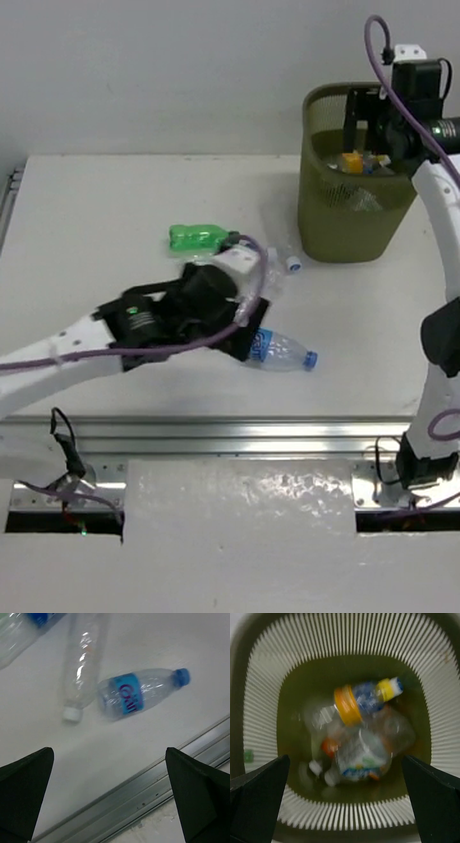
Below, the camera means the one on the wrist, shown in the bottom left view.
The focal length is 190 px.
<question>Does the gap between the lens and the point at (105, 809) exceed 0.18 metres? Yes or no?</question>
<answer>Yes.</answer>
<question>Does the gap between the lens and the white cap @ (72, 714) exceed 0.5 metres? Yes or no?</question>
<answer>No.</answer>
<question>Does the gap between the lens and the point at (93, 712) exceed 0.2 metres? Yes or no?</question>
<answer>Yes.</answer>
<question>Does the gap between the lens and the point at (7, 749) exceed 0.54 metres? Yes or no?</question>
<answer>No.</answer>
